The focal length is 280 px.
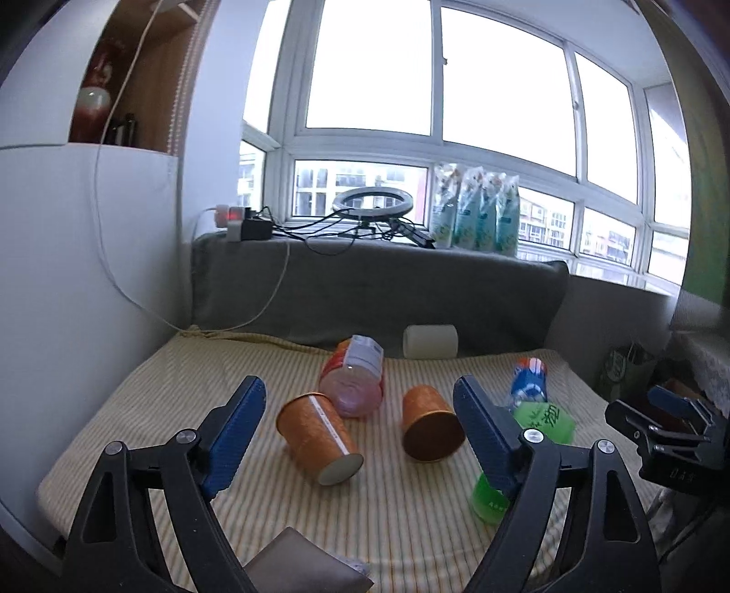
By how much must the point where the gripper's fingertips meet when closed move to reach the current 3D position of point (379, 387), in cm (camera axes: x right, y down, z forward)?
(2.4, 6.7, 19.8)

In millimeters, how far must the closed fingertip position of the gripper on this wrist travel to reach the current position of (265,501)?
195

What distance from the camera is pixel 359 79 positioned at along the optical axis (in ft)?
3.38

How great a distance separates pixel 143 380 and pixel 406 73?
1521mm

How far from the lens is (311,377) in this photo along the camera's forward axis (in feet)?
1.43

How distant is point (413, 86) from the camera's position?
1033 millimetres

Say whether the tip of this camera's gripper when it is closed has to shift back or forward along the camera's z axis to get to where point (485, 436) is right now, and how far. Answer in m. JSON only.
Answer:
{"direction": "back", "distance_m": 0.050}

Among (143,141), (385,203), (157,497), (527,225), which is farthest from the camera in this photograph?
(527,225)

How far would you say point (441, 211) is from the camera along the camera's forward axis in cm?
66.5

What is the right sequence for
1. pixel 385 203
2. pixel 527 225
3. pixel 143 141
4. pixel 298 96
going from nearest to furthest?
pixel 143 141, pixel 385 203, pixel 298 96, pixel 527 225

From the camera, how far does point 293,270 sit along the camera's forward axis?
52.1 centimetres

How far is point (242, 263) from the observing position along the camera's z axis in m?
0.53

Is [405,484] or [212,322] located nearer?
[405,484]

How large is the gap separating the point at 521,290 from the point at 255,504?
0.59 meters

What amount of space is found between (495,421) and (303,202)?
132.4 centimetres

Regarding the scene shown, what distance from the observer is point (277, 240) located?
20.59 inches

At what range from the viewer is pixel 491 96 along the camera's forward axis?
1029mm

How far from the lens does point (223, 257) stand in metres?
0.53

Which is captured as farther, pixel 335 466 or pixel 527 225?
pixel 527 225

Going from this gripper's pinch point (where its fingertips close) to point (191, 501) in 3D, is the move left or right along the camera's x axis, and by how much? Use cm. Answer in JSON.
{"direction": "left", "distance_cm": 4.1}

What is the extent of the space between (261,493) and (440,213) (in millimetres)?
683

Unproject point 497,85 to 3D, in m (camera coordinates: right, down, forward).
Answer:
(0.720, -1.134, 1.002)

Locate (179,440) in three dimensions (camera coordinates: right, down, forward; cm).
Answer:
(-5.7, 4.3, 6.8)

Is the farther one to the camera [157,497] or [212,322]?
[212,322]

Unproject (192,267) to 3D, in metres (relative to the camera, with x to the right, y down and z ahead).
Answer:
(-0.358, -0.078, 0.523)

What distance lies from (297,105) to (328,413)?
4.334ft

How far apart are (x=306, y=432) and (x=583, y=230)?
1718 mm
